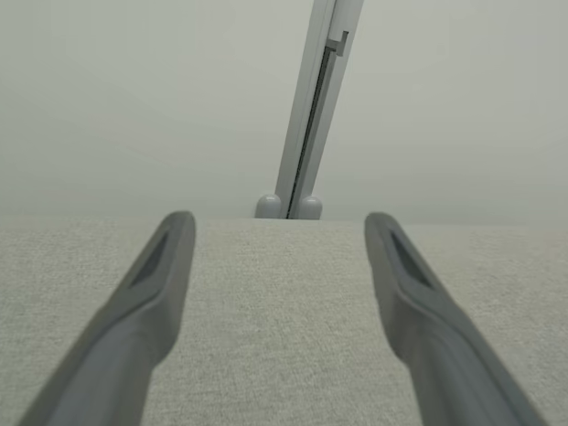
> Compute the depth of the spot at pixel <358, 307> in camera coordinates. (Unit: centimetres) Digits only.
30.2
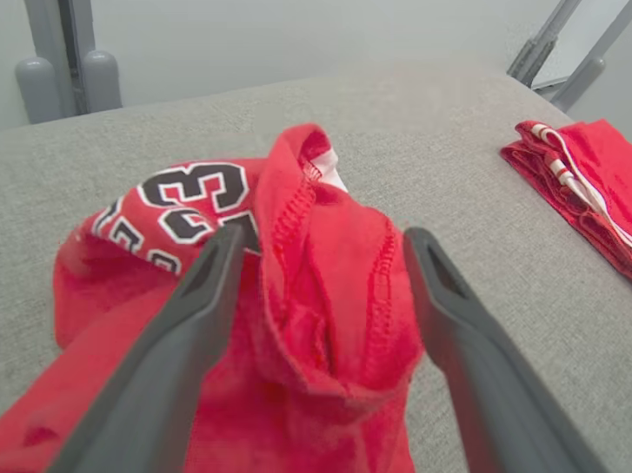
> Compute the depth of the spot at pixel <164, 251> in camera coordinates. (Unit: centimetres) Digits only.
12.2
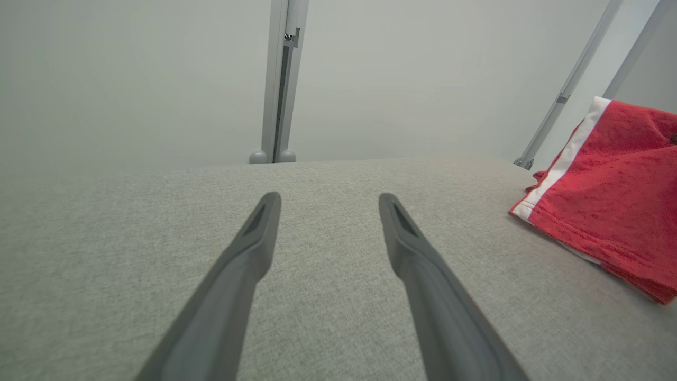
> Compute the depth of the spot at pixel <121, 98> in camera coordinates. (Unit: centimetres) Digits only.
43.5
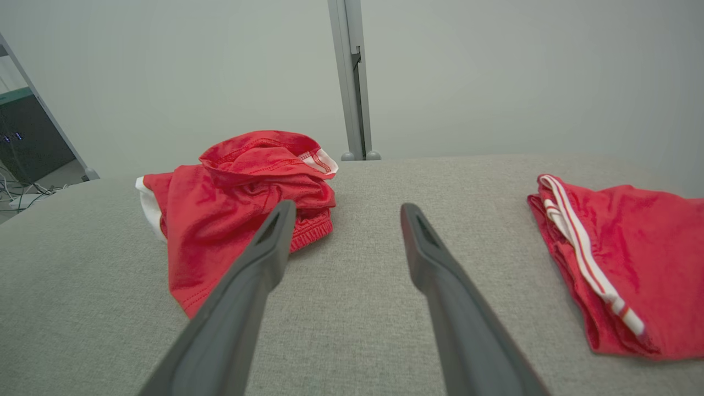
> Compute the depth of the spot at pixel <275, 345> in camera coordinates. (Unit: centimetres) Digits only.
19.3
